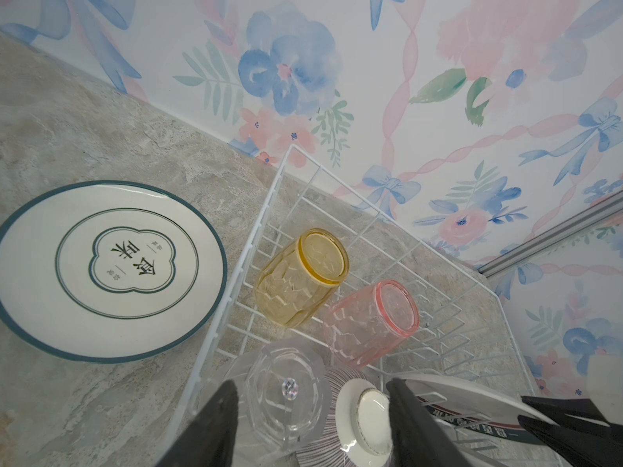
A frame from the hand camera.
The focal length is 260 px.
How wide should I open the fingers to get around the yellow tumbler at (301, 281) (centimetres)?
6.9
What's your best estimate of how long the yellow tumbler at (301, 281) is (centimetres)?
11.4
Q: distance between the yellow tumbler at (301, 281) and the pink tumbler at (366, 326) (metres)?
0.094
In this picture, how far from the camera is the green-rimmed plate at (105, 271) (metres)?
0.246
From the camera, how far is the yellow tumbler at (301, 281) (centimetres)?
25.8
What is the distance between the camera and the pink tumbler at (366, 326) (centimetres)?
29.3
